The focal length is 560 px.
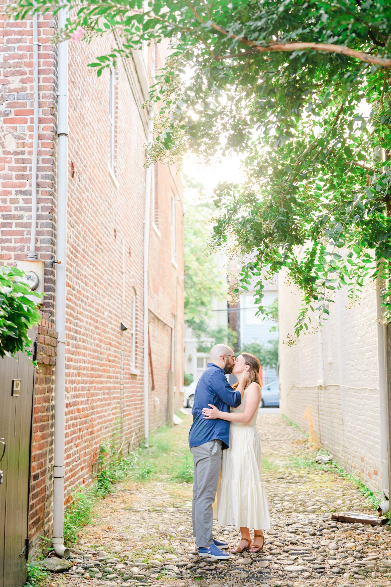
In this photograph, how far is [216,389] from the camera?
514cm

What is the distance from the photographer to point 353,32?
3514mm

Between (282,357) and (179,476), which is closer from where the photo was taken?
(179,476)

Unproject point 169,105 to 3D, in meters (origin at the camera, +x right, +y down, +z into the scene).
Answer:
(-0.21, -1.51, 4.50)

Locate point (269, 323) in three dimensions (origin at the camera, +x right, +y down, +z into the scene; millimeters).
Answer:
(4871, 1998, 36844)

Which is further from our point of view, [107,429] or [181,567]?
[107,429]

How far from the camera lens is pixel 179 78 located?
4281 millimetres

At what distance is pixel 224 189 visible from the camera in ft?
18.3

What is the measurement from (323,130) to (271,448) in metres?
8.83

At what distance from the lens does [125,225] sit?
10297 millimetres

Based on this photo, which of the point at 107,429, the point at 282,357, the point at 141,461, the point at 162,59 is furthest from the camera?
the point at 282,357

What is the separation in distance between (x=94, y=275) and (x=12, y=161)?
2.45 m

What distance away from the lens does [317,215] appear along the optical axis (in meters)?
6.25

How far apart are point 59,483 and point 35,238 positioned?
2.35 metres

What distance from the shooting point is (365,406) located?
752 cm

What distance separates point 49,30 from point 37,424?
3.81 m

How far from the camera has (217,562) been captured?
16.1 ft

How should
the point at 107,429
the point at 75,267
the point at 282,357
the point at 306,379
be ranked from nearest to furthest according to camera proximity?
the point at 75,267 → the point at 107,429 → the point at 306,379 → the point at 282,357

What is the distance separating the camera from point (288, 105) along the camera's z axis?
396 centimetres

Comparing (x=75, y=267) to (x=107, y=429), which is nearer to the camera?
(x=75, y=267)

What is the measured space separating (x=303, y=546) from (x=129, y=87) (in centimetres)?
888

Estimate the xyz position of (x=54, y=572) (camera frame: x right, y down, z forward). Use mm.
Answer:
(-1158, 2295, 4602)

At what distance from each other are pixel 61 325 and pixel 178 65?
8.91ft
